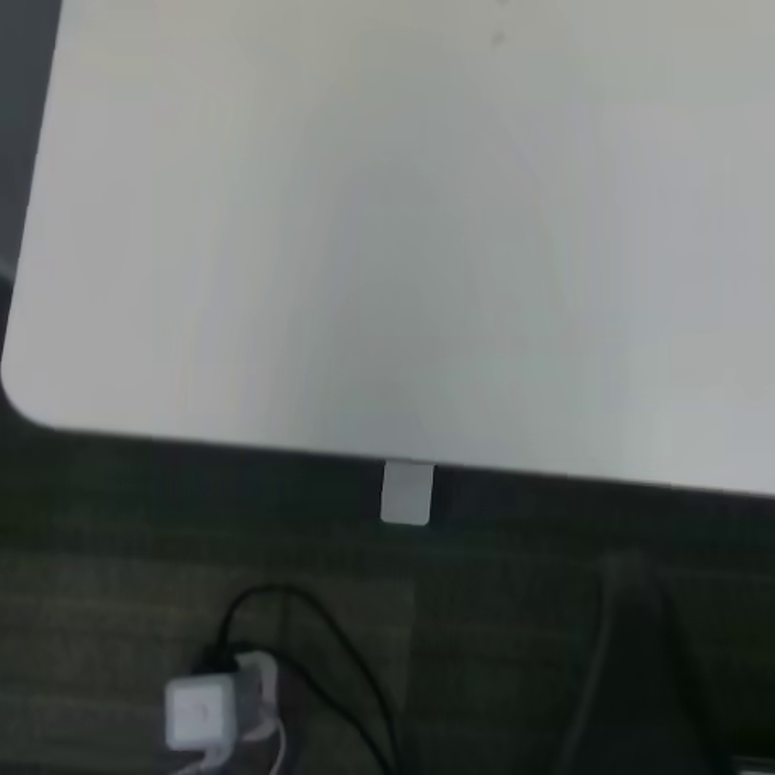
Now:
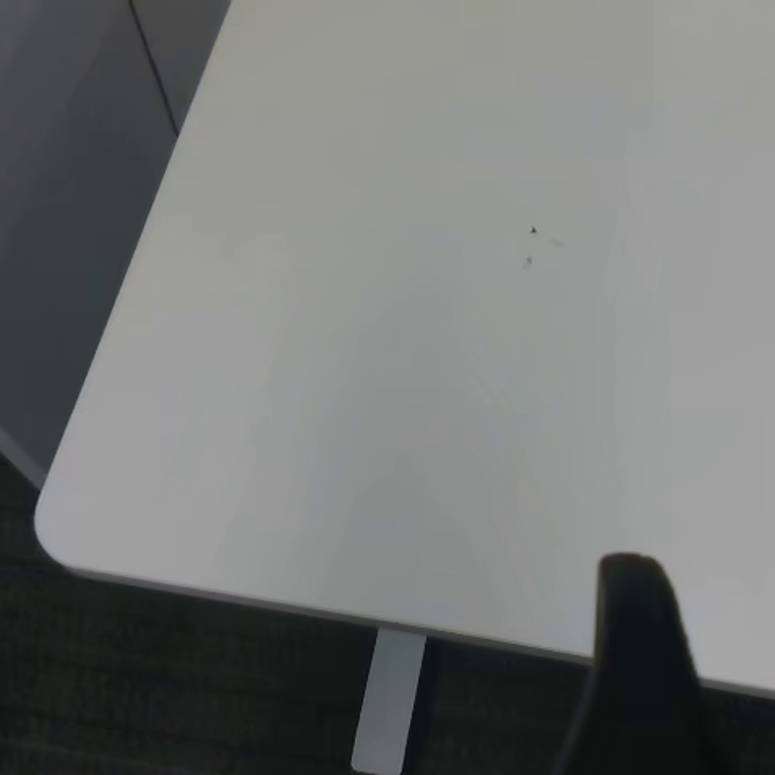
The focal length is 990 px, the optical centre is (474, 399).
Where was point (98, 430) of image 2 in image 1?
[50, 276]
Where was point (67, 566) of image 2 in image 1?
[44, 425]
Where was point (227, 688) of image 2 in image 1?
[252, 456]
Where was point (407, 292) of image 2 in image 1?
[367, 86]
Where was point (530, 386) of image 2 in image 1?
[513, 189]
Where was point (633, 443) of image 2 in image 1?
[627, 245]
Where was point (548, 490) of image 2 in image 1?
[538, 306]
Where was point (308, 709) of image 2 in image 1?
[333, 470]
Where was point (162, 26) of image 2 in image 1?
out of view
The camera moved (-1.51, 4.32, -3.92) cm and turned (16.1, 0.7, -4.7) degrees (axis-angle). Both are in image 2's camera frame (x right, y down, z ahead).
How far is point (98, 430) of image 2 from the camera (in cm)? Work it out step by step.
Match in image 1: (50, 276)
Lens distortion: small
With the camera's turn undone = (50, 276) rotated by (-16.1, -0.7, 4.7) degrees = (36, 521)
Parallax in y = 521 - 430 = 91 px
Pixels from centre = 521 - 399 = 122 px
Depth = (focal length * move down - pixels from centre * move ahead) / parallax = (990 * 4.32 - 122 * (-3.92)) / 91 = (4276.8 - (-478.24)) / 91 = 4755.04 / 91 = 52.3 cm
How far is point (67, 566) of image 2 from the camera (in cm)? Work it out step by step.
Match in image 1: (44, 425)
Lens distortion: small
With the camera's turn undone = (44, 425) rotated by (-16.1, -0.7, 4.7) degrees = (-2, 675)
Parallax in y = 675 - 566 = 109 px
Pixels from centre = 675 - 399 = 276 px
Depth = (focal length * move down - pixels from centre * move ahead) / parallax = (990 * 4.32 - 276 * (-3.92)) / 109 = (4276.8 - (-1081.92)) / 109 = 5358.72 / 109 = 49.2 cm
